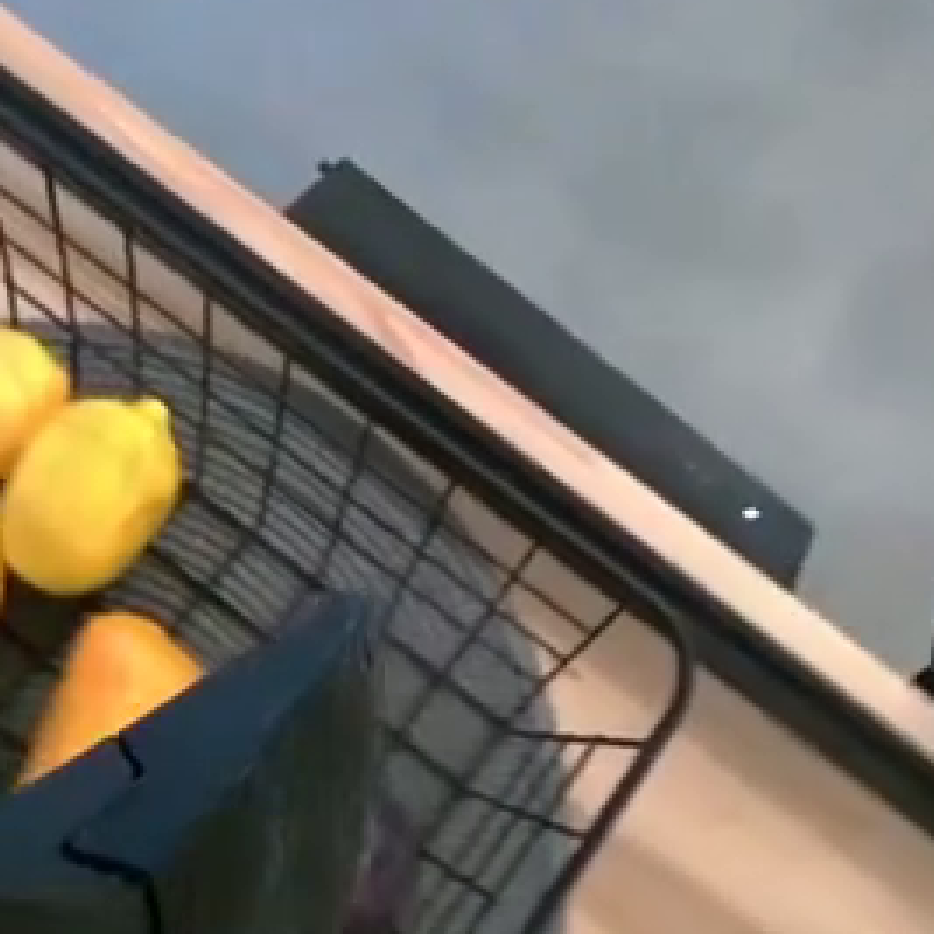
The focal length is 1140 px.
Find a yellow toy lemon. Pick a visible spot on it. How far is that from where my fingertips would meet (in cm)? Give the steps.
Where the fingertips would meet: at (672, 632), depth ≈ 10.9 cm
Yellow toy lemon: at (92, 487), depth ≈ 36.1 cm
Forward = object depth − fingertip depth = 36.1 − 10.9 = 25.2 cm
Right of the fingertips ≈ -16.0 cm
Down from the fingertips ≈ -0.3 cm
Straight-line distance = √(forward² + right² + down²) = √(25.2² + (-16.0)² + (-0.3)²) = 29.9 cm
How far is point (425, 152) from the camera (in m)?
1.49
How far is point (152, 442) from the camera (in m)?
0.38
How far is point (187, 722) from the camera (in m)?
0.08
